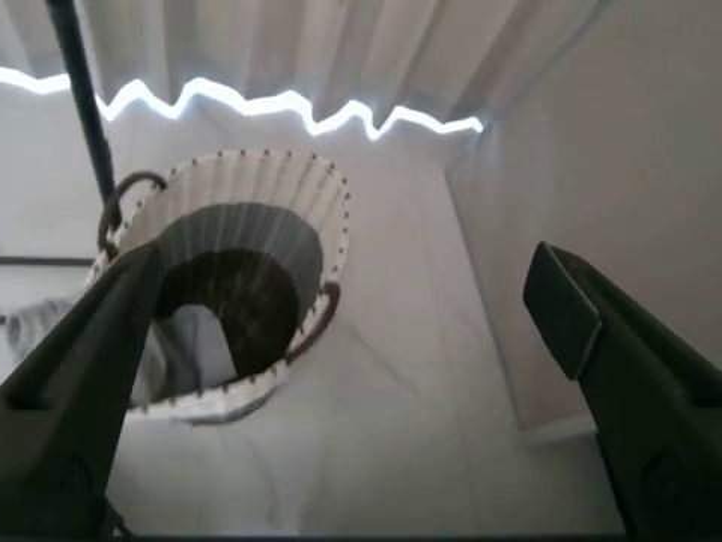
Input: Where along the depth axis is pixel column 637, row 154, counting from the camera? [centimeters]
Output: I'd say 99.1 centimeters.
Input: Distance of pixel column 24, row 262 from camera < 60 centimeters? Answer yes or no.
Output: No.
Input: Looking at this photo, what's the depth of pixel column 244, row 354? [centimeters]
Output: Maybe 105.8 centimeters.
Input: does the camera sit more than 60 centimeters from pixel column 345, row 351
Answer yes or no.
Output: Yes.
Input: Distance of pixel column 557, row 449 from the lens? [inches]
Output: The depth is 48.2 inches.
